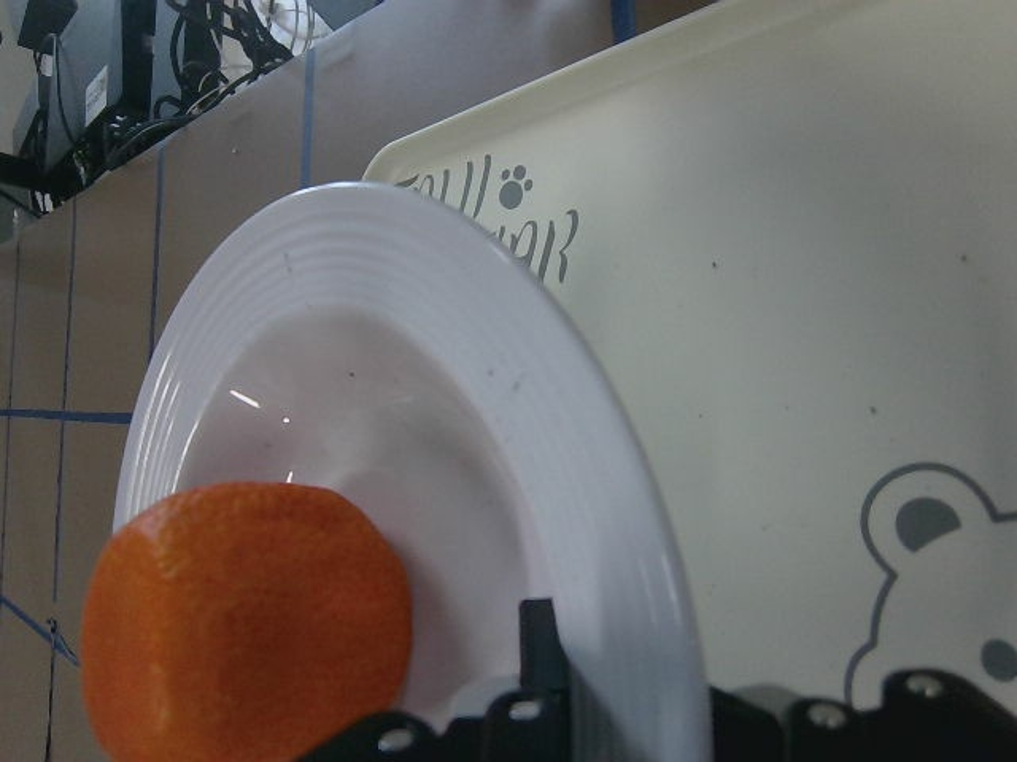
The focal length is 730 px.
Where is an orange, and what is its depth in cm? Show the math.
Position in the image: (245, 623)
Endpoints: (83, 622), (410, 622)
Size in pixels = 410 − 83 = 327 px
True size ≈ 8.1 cm
Distance from the camera = focal length × true size / size in pixels = 730 × 8.1 / 327 = 18.1 cm
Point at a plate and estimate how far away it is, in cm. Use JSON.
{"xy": [361, 348], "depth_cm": 17.5}
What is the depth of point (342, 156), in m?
0.437
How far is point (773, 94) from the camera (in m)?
0.248
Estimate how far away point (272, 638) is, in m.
0.171
